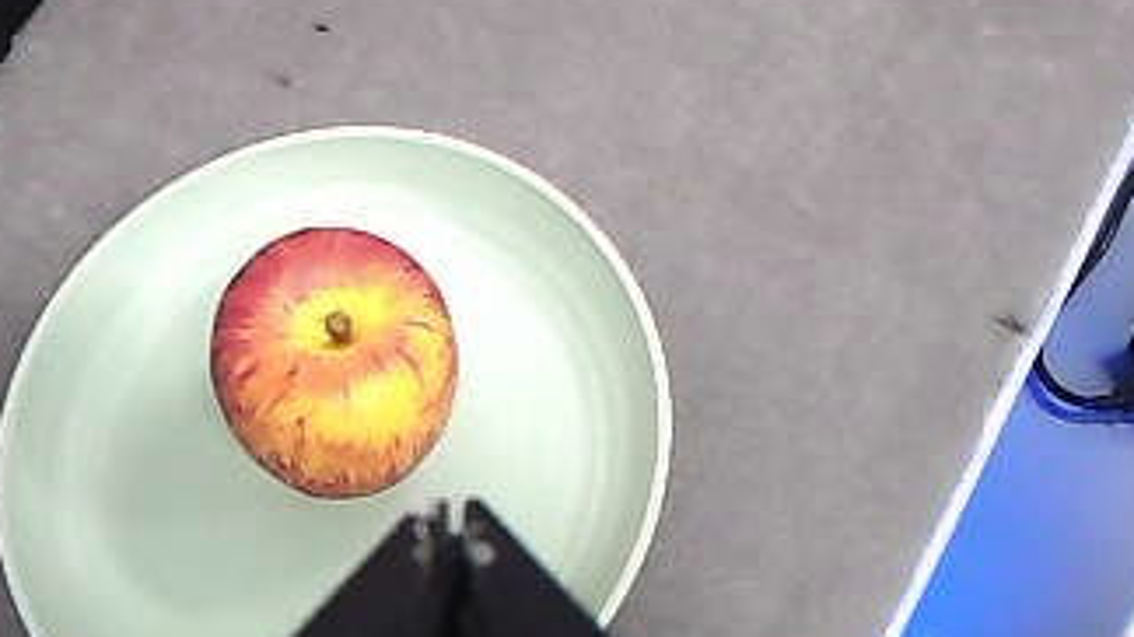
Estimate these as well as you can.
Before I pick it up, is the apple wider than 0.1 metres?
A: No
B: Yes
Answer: A: No
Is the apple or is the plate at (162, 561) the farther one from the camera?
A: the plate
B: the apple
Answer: A: the plate
